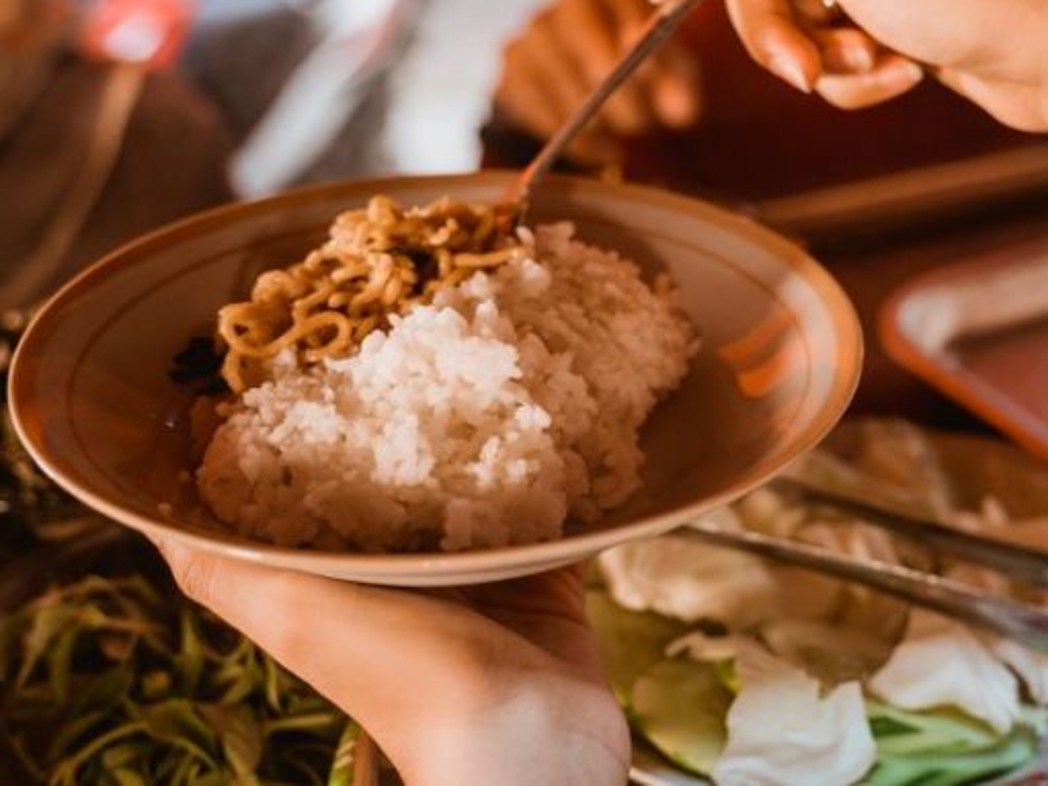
What's the overall length of the ceramic plate at <218, 259>? (in cm)

22.6

How long is the plate of white rice at <446, 388>? (in cm)

21.7

Which one is more distant from the lens: the plate of white rice at <446, 388> or the spoon in rice at <622, 72>?

spoon in rice

